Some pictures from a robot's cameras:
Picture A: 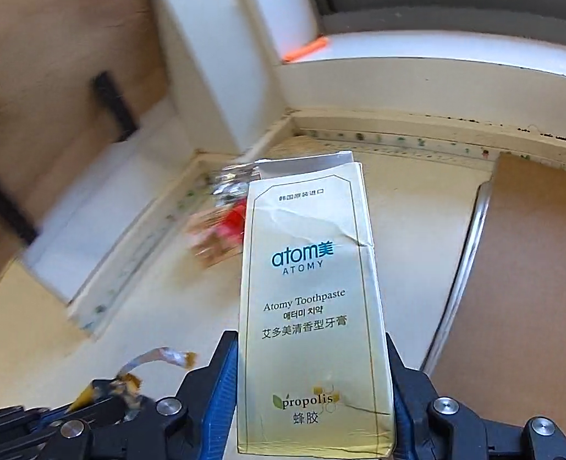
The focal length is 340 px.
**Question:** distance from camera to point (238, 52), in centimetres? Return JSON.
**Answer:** {"answer_cm": 35.4}

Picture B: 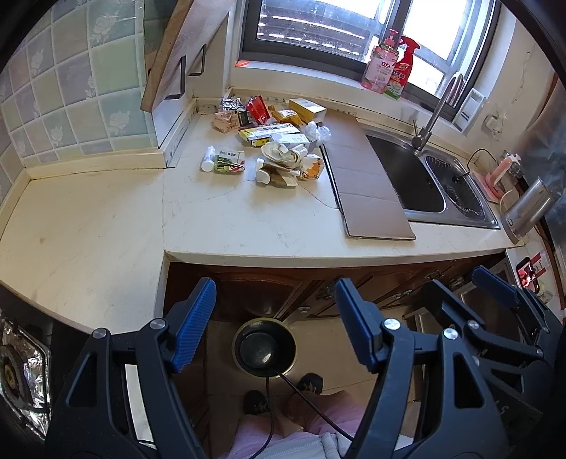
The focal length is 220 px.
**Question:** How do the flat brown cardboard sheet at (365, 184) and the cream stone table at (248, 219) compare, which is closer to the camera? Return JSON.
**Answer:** {"answer": "cream stone table"}

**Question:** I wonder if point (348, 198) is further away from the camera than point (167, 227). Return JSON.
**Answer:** {"answer": true}

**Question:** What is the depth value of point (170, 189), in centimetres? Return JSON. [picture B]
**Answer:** {"answer_cm": 36.0}

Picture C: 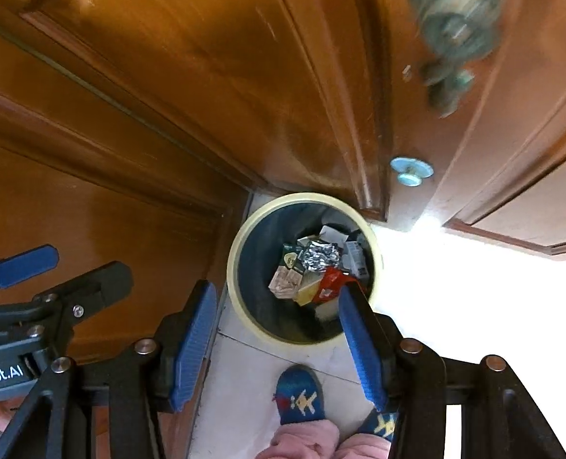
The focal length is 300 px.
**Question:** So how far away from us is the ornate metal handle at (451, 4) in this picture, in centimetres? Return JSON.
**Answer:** {"answer_cm": 7.0}

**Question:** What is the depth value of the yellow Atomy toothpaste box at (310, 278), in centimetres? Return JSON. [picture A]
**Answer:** {"answer_cm": 11.8}

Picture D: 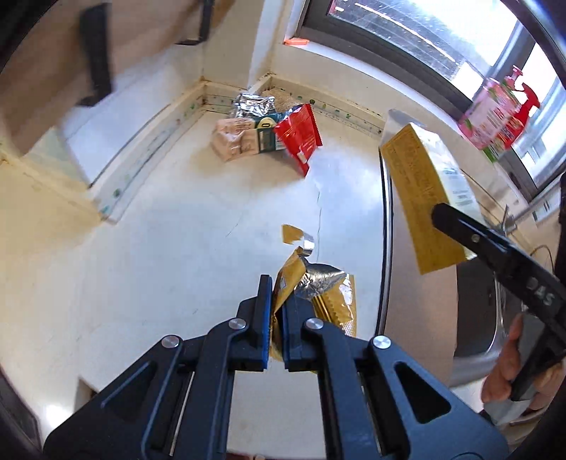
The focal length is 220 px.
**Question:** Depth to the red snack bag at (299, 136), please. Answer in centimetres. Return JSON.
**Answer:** {"answer_cm": 24.8}

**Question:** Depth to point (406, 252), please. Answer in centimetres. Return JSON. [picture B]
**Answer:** {"answer_cm": 37.0}

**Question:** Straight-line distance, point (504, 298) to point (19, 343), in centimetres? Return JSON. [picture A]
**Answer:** {"answer_cm": 57.2}

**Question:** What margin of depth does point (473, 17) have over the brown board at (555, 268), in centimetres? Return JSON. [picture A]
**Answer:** {"answer_cm": 11.4}

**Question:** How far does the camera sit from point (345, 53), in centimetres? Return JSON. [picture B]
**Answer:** {"answer_cm": 64.8}

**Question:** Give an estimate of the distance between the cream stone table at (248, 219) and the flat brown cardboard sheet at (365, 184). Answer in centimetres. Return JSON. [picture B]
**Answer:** {"answer_cm": 27.3}

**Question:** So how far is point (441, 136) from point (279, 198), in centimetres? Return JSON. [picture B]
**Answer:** {"answer_cm": 93.6}

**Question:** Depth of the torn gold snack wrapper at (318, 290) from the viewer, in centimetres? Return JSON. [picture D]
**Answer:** {"answer_cm": 10.5}

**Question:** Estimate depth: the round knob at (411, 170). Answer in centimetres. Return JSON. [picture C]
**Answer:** {"answer_cm": 23.3}

